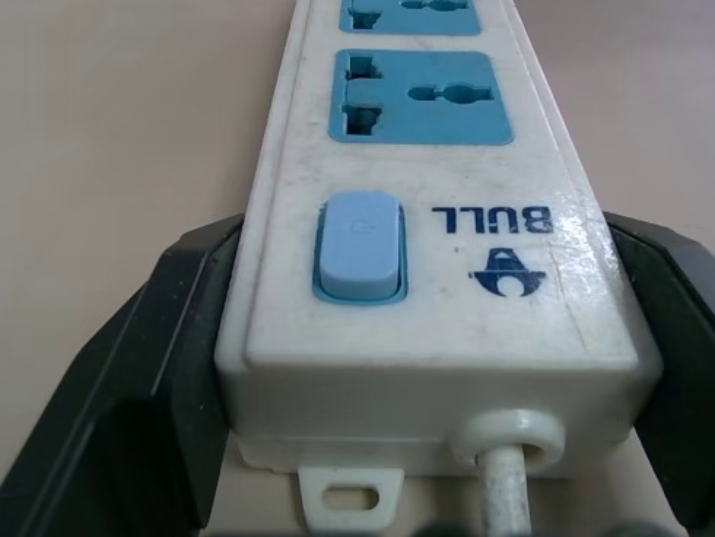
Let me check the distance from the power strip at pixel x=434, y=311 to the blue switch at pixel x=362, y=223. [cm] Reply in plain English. The direct distance between the power strip at pixel x=434, y=311 and the blue switch at pixel x=362, y=223 works out to 1.6 cm.
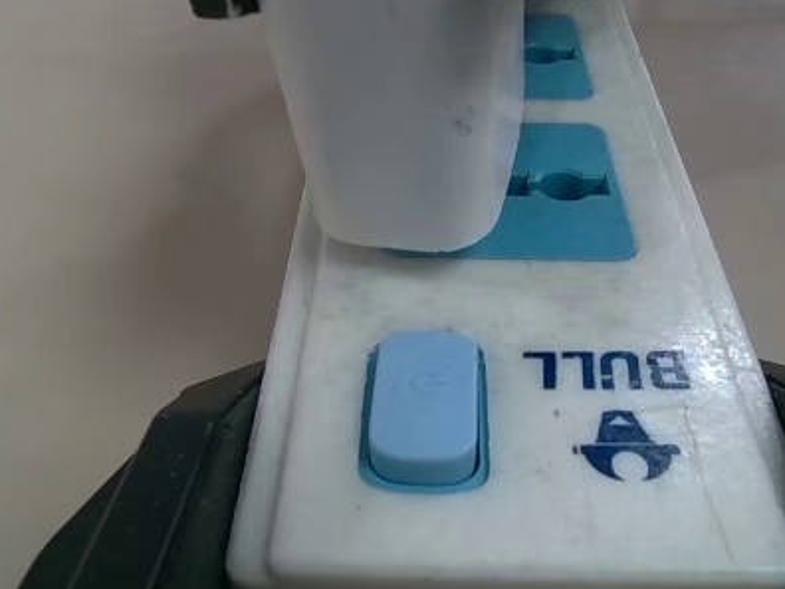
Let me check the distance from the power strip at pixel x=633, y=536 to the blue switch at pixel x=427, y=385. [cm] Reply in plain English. The direct distance between the power strip at pixel x=633, y=536 and the blue switch at pixel x=427, y=385 works out to 2.5 cm.
